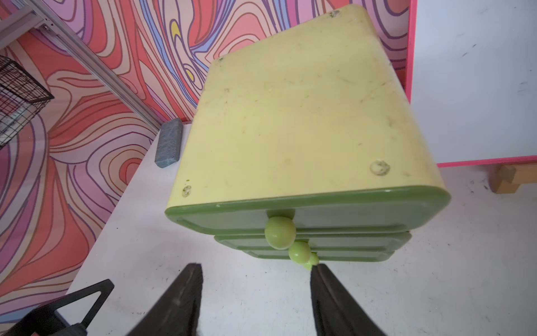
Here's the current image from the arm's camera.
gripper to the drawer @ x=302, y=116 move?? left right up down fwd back I can touch the drawer @ x=302, y=116 with my fingertips by moving 3.3 cm right, 5.5 cm up and 8.8 cm forward.
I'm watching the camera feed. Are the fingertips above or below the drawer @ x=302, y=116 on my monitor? In the camera image, the fingertips are below the drawer @ x=302, y=116.
